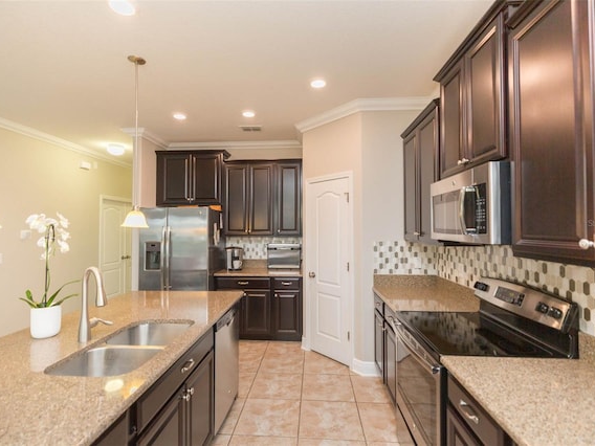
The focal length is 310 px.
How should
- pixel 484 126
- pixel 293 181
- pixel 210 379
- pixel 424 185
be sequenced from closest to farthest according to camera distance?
1. pixel 484 126
2. pixel 210 379
3. pixel 424 185
4. pixel 293 181

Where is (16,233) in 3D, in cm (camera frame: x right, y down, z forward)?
(-355, 14, 385)

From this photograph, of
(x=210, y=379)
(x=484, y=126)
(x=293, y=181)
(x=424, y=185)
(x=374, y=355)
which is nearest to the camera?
(x=484, y=126)

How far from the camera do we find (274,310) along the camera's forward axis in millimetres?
4049

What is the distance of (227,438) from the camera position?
218 cm

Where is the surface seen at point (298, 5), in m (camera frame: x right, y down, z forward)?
(0.00, -1.28, 1.83)

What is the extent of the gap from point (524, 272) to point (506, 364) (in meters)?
0.76

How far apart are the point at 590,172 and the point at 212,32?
7.00 ft

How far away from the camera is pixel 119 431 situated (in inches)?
40.8

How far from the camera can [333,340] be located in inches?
137

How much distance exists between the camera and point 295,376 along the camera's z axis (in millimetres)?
3104

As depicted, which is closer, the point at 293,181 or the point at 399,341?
the point at 399,341

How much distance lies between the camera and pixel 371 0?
5.90 feet

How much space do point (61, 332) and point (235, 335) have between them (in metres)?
1.20

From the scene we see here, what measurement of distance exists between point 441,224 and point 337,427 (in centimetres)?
165

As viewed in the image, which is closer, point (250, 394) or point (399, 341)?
point (399, 341)

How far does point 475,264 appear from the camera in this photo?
245 cm

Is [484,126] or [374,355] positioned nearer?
[484,126]

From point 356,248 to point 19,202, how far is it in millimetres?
4258

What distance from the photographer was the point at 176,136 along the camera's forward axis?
4.38m

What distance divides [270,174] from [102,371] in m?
3.26

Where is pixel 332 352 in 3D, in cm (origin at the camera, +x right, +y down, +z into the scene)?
(39, 144, 349)

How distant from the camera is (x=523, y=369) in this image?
1.27 m
